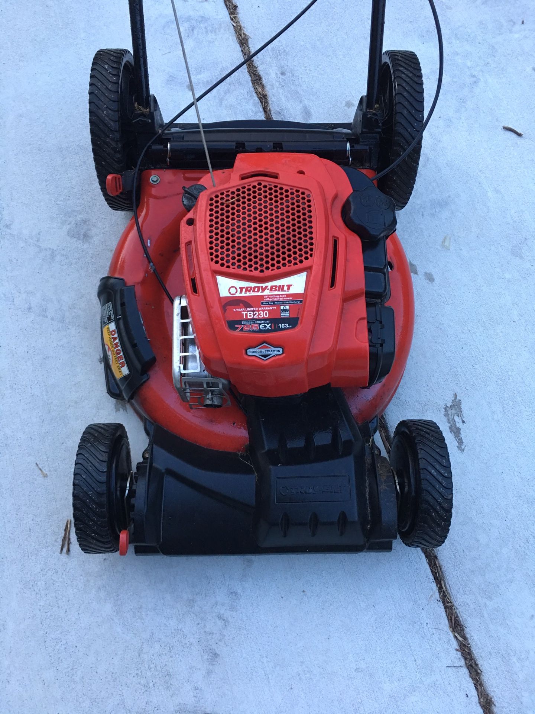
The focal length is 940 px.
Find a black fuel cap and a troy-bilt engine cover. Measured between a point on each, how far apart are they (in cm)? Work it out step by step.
Black fuel cap: pixel (368, 209), depth ≈ 127.9 cm
Troy-bilt engine cover: pixel (276, 277), depth ≈ 122.5 cm
Gap in the image plane ≈ 15.8 cm
Depth gap = 127.9 - 122.5 = 5.4 cm
Distance = √(gap in the image plane² + depth gap²) = √(15.8² + 5.4²) = 16.7 cm
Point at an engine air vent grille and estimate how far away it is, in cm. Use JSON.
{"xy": [261, 227], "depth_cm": 124.9}
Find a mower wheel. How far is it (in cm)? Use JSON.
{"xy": [112, 119], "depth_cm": 148.0}
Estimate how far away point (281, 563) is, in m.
1.508
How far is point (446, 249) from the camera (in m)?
1.753
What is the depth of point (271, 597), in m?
1.493
